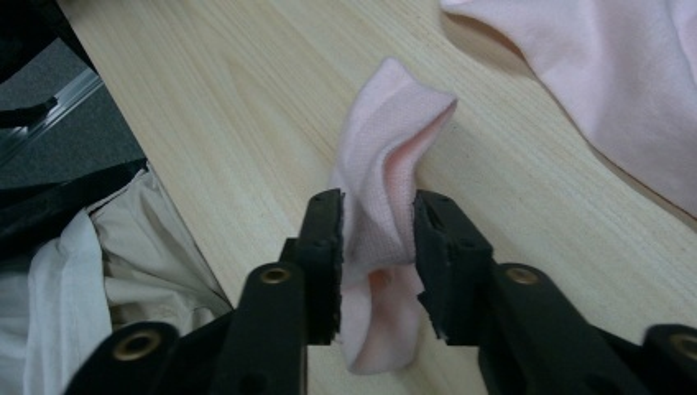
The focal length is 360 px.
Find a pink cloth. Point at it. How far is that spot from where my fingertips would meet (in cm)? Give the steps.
Where the fingertips would meet: at (376, 218), depth ≈ 11.2 cm
Pink cloth: at (400, 114), depth ≈ 10.1 cm
Ahead = object depth − fingertip depth = 10.1 − 11.2 = -1.1 cm
Right of the fingertips ≈ 0.6 cm
Down from the fingertips ≈ -3.0 cm
Straight-line distance = √(ahead² + right² + down²) = √((-1.1)² + 0.6² + (-3.0)²) = 3.3 cm
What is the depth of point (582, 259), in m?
0.130
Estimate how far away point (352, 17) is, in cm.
18.3
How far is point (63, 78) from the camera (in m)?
1.277
